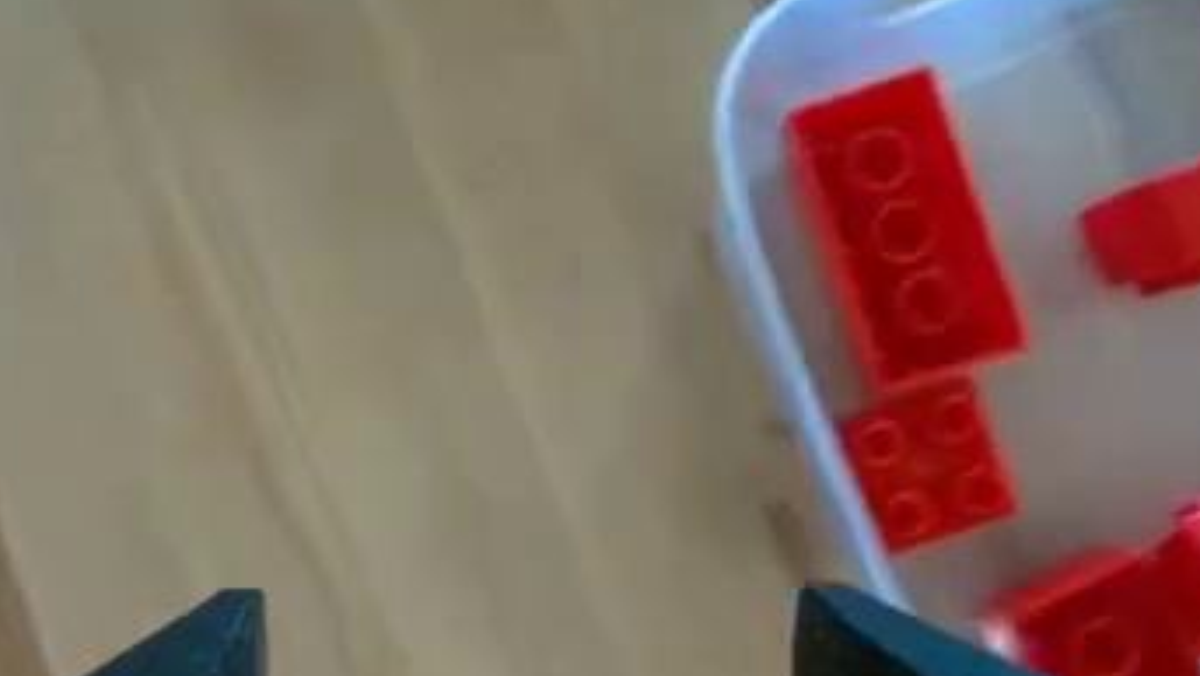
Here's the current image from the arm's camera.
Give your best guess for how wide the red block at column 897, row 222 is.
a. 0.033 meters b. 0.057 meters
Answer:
a.
